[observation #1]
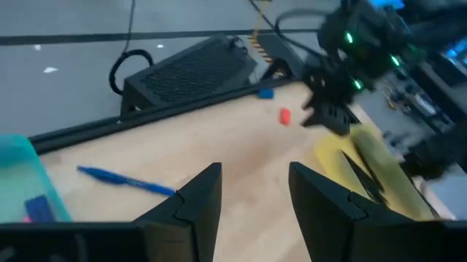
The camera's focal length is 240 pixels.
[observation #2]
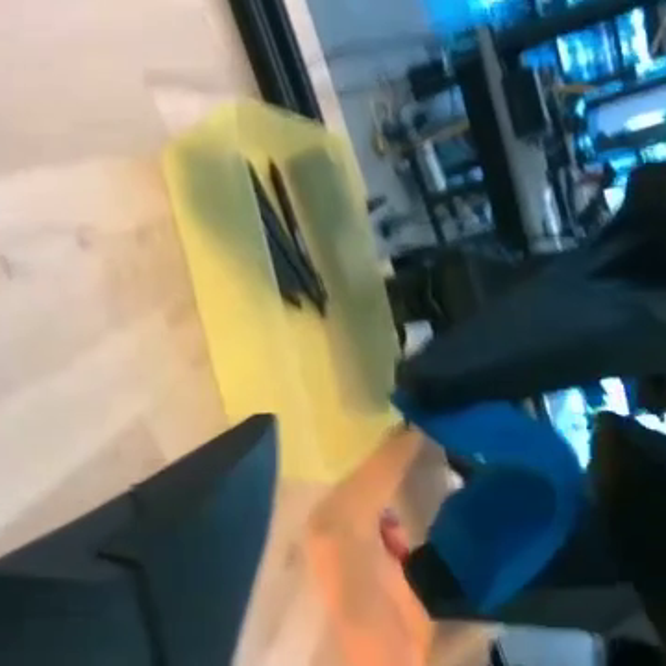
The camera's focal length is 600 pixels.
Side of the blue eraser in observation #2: right.
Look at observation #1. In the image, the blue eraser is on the left.
